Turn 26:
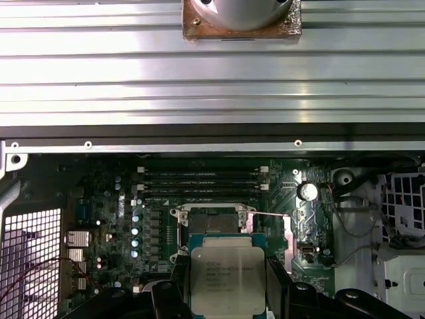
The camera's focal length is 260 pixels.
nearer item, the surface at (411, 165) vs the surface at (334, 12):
surface at (411, 165)
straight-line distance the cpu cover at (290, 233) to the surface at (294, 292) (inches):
8.7
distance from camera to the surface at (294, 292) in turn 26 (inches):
4.0
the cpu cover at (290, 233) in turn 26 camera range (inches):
12.3
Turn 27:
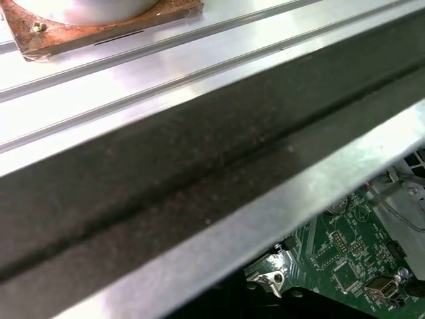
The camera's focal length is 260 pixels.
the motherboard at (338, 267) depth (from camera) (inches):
7.3
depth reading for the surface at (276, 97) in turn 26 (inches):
13.7
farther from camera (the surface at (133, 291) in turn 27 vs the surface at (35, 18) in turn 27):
surface at (35, 18) in turn 27
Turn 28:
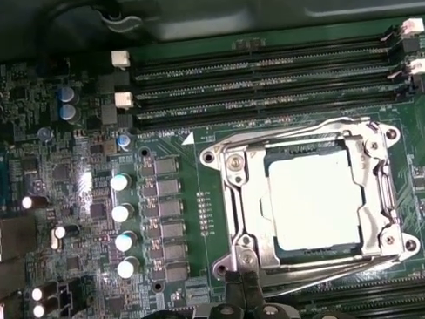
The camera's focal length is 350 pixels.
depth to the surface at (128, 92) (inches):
6.4
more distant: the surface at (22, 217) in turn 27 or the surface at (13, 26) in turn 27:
surface at (13, 26) in turn 27
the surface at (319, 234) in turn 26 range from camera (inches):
12.3
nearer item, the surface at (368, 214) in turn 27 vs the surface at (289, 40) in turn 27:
surface at (368, 214) in turn 27
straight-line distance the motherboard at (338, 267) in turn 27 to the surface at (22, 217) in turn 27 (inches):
8.1
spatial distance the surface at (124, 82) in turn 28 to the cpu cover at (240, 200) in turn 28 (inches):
3.1
